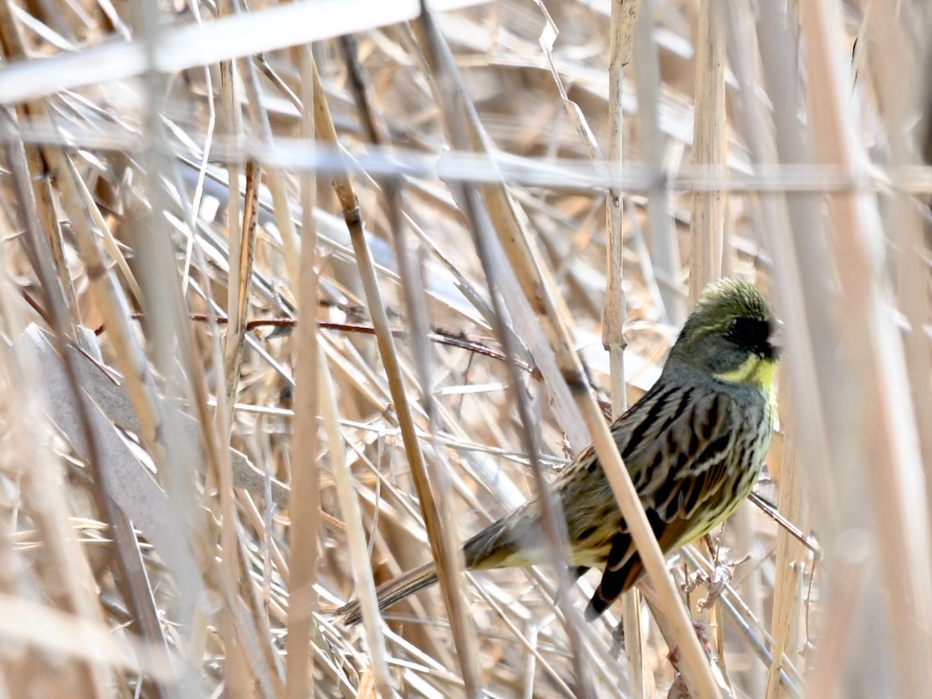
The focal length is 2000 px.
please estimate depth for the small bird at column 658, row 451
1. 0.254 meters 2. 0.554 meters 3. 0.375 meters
2.
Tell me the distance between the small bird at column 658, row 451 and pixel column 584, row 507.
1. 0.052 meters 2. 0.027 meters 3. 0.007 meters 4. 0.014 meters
2.
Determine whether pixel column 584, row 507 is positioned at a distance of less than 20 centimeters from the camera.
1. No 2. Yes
1.
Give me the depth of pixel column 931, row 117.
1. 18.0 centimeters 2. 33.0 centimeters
2.
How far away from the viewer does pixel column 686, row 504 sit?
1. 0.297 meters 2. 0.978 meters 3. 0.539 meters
3.
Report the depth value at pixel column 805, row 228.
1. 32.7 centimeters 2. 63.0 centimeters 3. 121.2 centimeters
1.
